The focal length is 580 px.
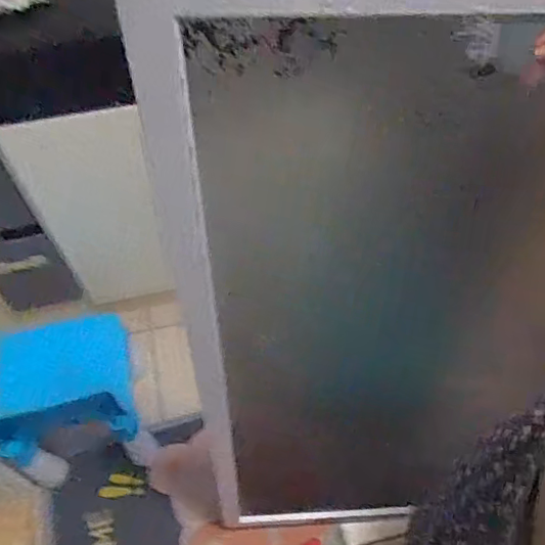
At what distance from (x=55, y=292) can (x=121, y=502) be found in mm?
468

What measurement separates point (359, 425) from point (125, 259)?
61.0 cm

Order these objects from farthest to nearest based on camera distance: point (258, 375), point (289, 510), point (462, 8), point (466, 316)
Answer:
point (289, 510)
point (258, 375)
point (466, 316)
point (462, 8)

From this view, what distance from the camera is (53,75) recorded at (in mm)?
873

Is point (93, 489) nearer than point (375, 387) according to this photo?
No

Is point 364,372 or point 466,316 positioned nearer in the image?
point 466,316

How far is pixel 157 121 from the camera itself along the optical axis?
37.8cm

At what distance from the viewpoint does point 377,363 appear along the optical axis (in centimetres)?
69.4

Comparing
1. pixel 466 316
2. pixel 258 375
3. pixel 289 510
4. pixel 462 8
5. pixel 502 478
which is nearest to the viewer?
pixel 462 8

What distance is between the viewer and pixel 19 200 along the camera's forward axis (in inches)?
40.74

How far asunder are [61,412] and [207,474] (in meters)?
0.367

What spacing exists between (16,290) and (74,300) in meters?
0.119

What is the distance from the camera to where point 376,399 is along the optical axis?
2.463 feet

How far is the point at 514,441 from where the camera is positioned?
55.4 cm

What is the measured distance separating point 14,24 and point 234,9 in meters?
0.634

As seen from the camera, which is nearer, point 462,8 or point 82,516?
point 462,8

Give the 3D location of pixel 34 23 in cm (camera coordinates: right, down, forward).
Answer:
(-33.0, -34.5, 82.2)

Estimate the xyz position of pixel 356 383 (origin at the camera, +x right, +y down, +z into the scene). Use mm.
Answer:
(106, 141, 725)

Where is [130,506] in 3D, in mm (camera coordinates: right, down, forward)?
(-297, 491, 1205)

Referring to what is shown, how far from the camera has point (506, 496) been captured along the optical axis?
1.821 feet

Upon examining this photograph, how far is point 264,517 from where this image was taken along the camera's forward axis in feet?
3.753

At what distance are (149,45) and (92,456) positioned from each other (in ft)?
3.537

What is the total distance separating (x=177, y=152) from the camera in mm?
402
